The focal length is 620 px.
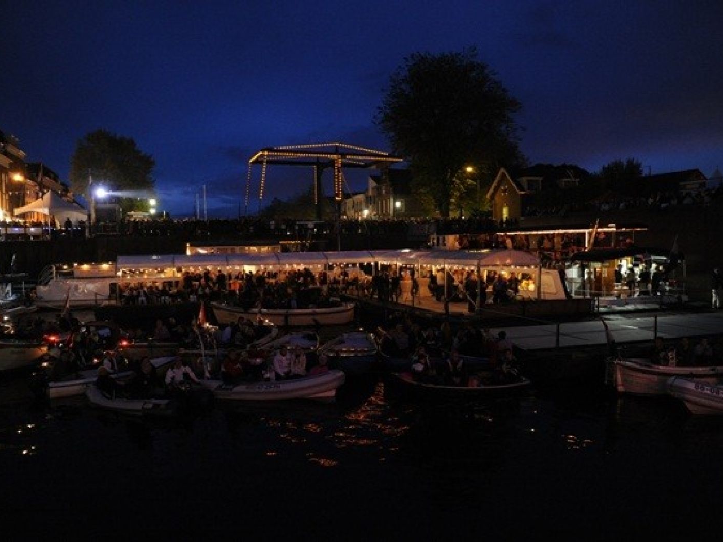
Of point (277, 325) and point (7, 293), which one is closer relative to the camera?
point (277, 325)

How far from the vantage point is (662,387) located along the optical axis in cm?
1971

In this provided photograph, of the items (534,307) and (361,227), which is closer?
(534,307)

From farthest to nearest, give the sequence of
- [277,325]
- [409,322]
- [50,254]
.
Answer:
[50,254] → [277,325] → [409,322]

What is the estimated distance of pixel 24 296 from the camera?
37676 millimetres

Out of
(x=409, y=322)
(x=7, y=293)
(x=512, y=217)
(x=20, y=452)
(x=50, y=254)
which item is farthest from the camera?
(x=512, y=217)

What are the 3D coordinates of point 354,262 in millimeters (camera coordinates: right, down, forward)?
(-475, -511, 39598)

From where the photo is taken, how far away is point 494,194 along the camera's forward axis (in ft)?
245

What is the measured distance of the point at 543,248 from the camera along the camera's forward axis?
129 ft

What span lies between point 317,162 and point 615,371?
2935 centimetres

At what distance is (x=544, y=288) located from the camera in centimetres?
3081

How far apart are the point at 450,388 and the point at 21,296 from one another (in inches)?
1232

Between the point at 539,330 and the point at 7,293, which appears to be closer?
the point at 539,330

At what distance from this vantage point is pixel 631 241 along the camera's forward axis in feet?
124

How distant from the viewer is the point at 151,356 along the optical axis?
23.6 metres

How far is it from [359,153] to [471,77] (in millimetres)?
18541

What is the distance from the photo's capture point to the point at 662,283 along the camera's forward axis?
31.6 meters

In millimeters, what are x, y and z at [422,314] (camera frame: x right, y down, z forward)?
(2909, 2048, 29558)

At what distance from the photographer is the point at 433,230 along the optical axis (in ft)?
166

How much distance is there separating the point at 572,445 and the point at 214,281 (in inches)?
1017

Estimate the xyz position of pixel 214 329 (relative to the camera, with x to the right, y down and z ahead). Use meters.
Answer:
(-6.09, 2.40, 25.75)

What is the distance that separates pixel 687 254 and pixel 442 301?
50.9ft

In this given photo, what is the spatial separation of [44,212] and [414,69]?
33.7m
